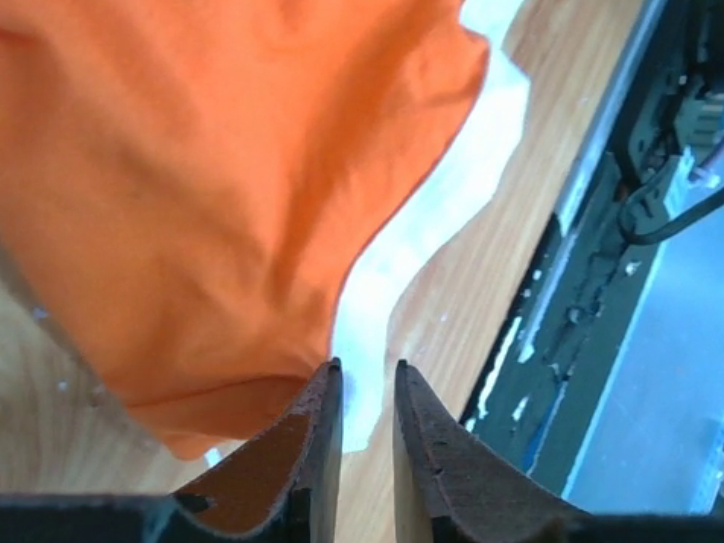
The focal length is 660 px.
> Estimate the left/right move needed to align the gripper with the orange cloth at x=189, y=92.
left: 32 millimeters
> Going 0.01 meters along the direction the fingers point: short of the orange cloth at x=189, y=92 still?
yes
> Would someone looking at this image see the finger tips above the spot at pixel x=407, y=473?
yes
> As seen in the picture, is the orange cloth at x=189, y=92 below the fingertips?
no
